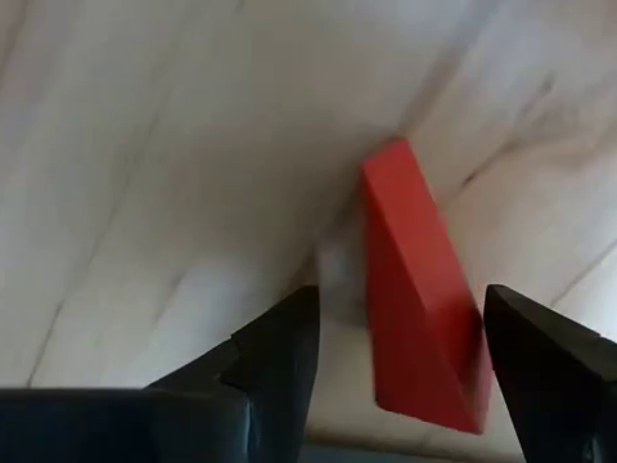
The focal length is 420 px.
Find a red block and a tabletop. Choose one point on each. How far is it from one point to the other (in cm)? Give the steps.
Red block: pixel (415, 290), depth ≈ 9.7 cm
Tabletop: pixel (109, 153), depth ≈ 9.5 cm
Offset in the image plane ≈ 7.8 cm
Depth offset = 9.7 − 9.5 = 0.2 cm
Straight-line distance = √(offset in the image plane² + depth offset²) = √(7.8² + 0.2²) = 7.8 cm
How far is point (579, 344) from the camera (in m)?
0.071
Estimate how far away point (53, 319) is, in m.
0.108
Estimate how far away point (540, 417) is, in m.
0.078
